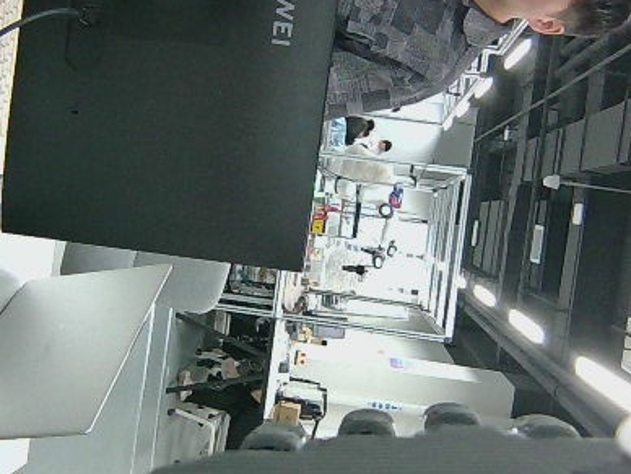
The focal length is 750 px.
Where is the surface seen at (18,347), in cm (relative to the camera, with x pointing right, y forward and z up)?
(-35.7, 90.1, -13.3)

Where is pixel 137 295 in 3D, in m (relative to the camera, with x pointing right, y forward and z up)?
(-0.221, 0.931, -0.073)

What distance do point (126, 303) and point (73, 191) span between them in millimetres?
195

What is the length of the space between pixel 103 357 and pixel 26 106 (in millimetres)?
288

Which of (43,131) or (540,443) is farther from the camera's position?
(43,131)

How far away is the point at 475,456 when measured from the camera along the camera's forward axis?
0.355 ft

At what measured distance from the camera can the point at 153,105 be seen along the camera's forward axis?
0.76 m

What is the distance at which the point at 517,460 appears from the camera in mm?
108

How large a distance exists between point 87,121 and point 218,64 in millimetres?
149

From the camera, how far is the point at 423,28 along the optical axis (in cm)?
124.5

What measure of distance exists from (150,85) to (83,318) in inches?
12.56

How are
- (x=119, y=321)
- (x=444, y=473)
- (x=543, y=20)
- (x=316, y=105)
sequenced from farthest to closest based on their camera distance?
(x=543, y=20)
(x=119, y=321)
(x=316, y=105)
(x=444, y=473)

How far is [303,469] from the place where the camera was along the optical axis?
0.346ft

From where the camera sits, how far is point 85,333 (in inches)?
35.11

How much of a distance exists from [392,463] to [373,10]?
1201 mm

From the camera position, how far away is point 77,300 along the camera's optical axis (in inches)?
37.37

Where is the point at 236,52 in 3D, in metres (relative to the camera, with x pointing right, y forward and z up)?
(-0.078, 0.747, 0.182)

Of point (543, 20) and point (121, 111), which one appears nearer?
point (121, 111)

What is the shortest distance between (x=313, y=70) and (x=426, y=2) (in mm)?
572

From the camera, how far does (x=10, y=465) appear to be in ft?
3.46

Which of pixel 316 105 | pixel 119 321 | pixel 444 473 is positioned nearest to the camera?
pixel 444 473

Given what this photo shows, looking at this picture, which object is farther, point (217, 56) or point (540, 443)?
point (217, 56)

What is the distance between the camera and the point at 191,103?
29.70 inches
